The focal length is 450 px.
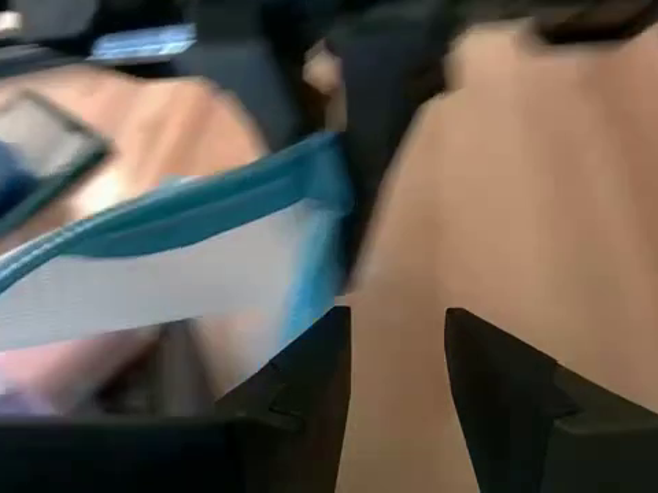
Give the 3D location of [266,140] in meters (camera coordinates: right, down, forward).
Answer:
(-0.019, -0.032, 0.136)

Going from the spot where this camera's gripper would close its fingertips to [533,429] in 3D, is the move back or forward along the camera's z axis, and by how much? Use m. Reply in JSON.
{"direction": "back", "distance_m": 0.047}

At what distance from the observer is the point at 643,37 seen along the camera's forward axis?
0.283 m

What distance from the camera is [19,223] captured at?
36.1 cm

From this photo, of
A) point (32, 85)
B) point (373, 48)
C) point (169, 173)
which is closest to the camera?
point (373, 48)

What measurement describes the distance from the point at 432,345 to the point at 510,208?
0.089 metres

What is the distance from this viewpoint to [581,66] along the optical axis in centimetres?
28.4

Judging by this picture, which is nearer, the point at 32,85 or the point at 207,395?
the point at 207,395

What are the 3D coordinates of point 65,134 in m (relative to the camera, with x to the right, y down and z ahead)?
(-0.244, -0.104, 0.427)

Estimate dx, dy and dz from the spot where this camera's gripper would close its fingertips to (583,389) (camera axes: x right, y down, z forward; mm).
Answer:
(20, 1, -46)

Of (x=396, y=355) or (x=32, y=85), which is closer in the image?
(x=396, y=355)

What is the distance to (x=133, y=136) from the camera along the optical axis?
15.51 inches

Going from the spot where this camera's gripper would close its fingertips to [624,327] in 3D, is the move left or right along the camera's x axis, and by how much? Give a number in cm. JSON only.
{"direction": "right", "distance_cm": 10.9}

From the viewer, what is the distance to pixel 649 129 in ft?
0.779

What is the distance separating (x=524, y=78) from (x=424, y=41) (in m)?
0.220

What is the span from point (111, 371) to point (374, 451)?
0.151 meters

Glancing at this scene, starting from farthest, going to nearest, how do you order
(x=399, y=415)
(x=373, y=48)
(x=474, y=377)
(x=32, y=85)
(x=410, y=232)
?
(x=32, y=85) → (x=410, y=232) → (x=399, y=415) → (x=373, y=48) → (x=474, y=377)

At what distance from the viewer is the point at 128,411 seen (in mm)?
231

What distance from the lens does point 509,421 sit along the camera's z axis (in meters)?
0.069

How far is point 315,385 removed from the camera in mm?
66

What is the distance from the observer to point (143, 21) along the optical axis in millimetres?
143

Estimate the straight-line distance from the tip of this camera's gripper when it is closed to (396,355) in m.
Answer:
0.103

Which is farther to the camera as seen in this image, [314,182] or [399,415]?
[399,415]

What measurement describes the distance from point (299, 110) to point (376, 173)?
29 millimetres

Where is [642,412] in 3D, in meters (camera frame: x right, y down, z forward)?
(0.043, 0.023, 0.058)

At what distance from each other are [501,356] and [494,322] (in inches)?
5.26

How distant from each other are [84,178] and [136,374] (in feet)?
0.676
